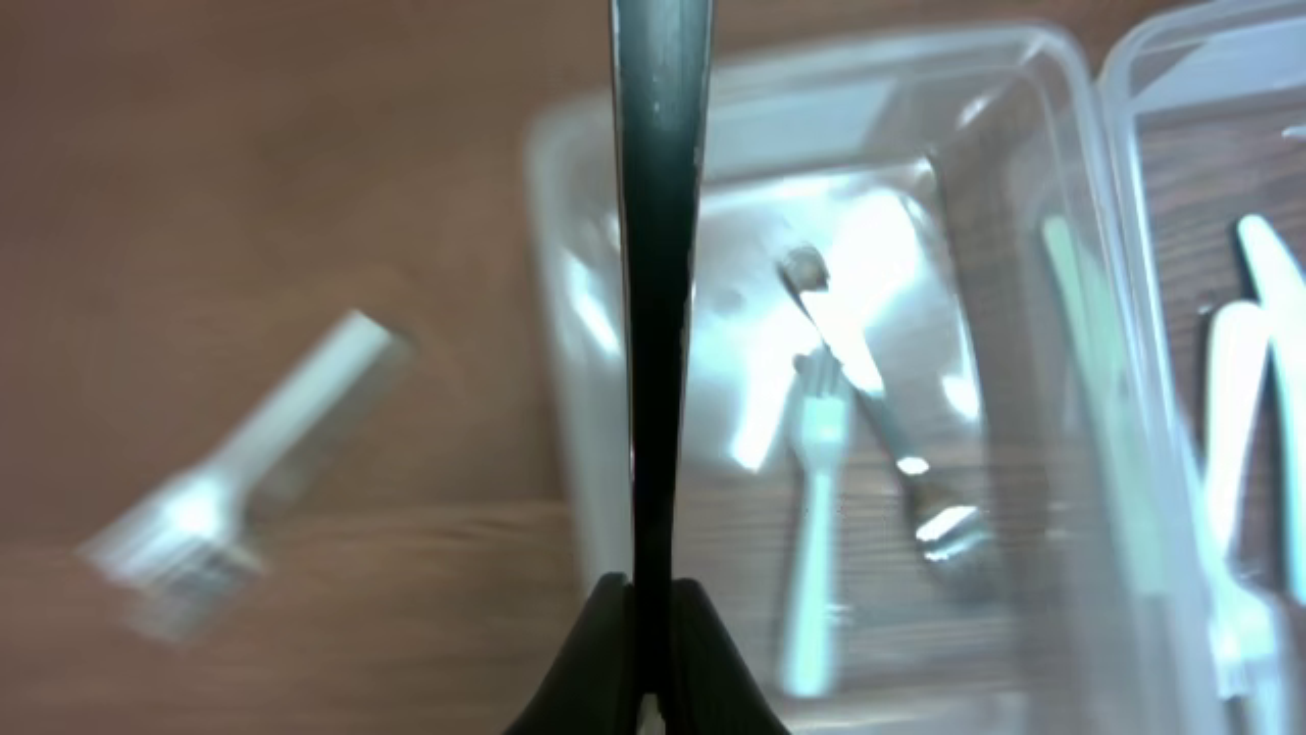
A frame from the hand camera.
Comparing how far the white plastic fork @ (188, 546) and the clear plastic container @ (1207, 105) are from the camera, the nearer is the clear plastic container.
